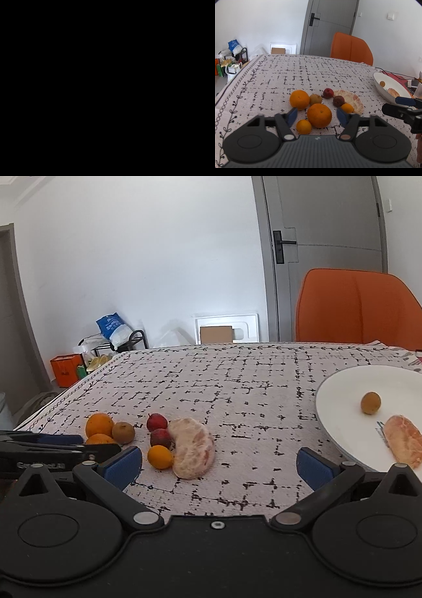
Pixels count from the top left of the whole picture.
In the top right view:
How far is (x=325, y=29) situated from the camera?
145.0 cm

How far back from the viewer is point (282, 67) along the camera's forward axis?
1.037 ft

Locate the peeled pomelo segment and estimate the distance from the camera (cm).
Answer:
(351, 101), 21.6 cm

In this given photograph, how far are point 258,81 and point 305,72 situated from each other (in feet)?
0.492

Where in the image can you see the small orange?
(303,126)

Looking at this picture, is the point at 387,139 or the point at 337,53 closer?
the point at 387,139

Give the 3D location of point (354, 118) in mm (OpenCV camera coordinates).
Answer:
(35, 31, 86)

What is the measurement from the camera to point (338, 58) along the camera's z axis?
69.7 cm

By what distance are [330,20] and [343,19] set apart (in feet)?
0.886

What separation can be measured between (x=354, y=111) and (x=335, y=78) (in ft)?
0.461

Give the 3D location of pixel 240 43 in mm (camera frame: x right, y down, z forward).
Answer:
(-1403, -790, 1200)

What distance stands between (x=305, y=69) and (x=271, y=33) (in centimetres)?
146.7

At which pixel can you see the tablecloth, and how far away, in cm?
[305, 72], 31.4 cm

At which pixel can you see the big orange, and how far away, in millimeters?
(319,115), 147 millimeters

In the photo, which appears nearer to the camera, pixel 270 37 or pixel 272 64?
pixel 272 64

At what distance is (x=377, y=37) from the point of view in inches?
39.10

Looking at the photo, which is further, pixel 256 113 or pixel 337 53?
pixel 337 53

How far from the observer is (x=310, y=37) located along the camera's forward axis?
148.7 cm

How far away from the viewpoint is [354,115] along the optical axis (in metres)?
0.093

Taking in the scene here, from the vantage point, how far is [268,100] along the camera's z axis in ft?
0.601

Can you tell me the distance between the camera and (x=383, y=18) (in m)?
0.794

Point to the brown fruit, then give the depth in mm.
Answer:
(315,99), 191 mm
